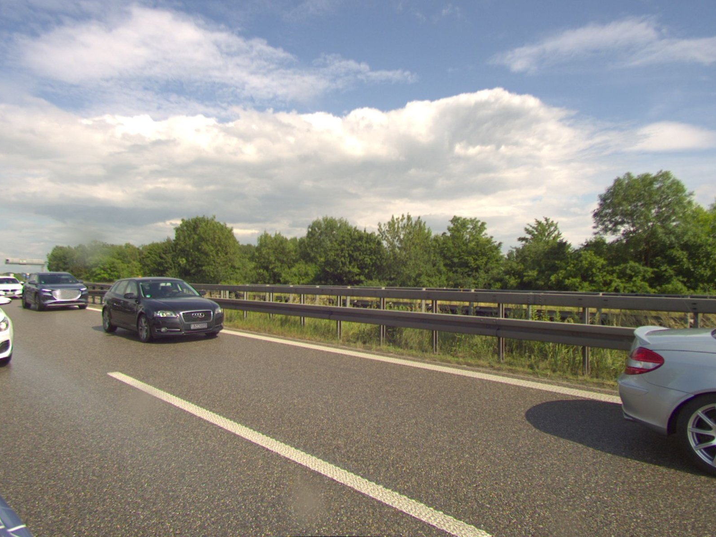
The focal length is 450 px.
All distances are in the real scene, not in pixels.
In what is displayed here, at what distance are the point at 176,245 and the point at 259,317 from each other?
67.3 meters

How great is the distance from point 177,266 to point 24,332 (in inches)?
2547

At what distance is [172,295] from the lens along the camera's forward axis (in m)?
10.6

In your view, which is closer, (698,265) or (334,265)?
(698,265)

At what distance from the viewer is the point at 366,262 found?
45.2 meters

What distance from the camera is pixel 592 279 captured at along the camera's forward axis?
29.7 m

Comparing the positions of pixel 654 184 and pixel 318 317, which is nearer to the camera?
pixel 318 317

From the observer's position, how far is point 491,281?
36.4 meters

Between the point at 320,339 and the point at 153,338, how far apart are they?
12.5 ft

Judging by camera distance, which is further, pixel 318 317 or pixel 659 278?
pixel 659 278

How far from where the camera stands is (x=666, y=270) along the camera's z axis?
28.3m

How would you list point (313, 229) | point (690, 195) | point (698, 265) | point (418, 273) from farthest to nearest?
1. point (313, 229)
2. point (418, 273)
3. point (690, 195)
4. point (698, 265)

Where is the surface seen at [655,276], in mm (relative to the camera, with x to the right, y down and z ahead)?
(18147, 464, 28362)

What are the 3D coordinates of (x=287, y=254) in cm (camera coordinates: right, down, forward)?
(-888, -165, 5535)

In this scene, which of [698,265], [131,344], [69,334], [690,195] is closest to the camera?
[131,344]

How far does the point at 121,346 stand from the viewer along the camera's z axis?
354 inches

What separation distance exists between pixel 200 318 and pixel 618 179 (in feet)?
97.5

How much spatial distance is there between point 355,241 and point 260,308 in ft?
105

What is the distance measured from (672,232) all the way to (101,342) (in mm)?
31671

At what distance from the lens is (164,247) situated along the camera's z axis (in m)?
72.8

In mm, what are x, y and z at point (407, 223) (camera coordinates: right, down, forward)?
(4536, -4019, 41695)

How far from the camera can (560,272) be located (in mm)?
31262

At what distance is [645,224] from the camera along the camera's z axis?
28607mm
